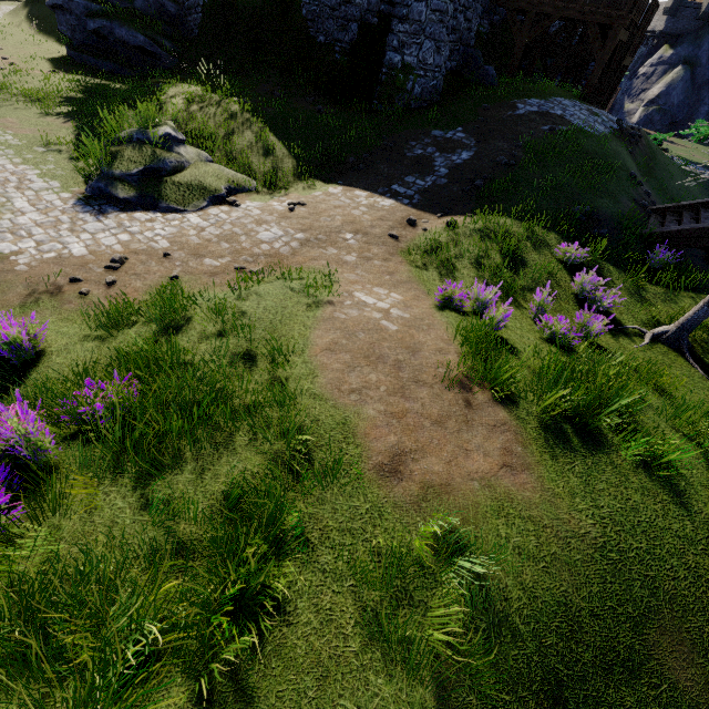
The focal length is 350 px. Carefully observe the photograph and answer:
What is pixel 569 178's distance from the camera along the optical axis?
10.7 meters

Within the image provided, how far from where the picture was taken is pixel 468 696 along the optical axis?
2.73 m

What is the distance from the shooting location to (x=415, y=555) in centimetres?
334

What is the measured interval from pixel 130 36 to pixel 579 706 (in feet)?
94.7

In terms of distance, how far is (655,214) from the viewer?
453 inches

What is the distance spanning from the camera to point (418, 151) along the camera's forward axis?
12539mm

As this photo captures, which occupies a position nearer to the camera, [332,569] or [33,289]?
[332,569]

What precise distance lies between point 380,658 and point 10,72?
2642 cm

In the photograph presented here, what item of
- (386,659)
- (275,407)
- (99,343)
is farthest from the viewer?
(99,343)

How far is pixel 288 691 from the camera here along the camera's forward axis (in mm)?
2520

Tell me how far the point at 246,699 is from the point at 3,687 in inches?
56.0

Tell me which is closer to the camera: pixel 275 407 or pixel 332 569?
pixel 332 569

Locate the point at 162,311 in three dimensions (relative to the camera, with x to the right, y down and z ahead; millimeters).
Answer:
(-3323, -737, 6129)

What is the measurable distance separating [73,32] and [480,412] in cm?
2969

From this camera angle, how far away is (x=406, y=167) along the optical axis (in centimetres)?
1202

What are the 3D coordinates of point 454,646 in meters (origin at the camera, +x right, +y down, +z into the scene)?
(0.81, 2.36, 2.87)

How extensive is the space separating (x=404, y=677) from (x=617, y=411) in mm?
4200

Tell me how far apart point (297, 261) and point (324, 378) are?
4.56 metres

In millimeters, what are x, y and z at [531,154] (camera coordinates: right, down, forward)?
(5705, -6456, 11445)

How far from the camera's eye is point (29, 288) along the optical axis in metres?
6.48

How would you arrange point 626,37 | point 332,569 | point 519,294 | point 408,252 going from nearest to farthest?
1. point 332,569
2. point 519,294
3. point 408,252
4. point 626,37

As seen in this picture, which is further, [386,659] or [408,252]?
[408,252]

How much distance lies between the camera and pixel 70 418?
3.79m
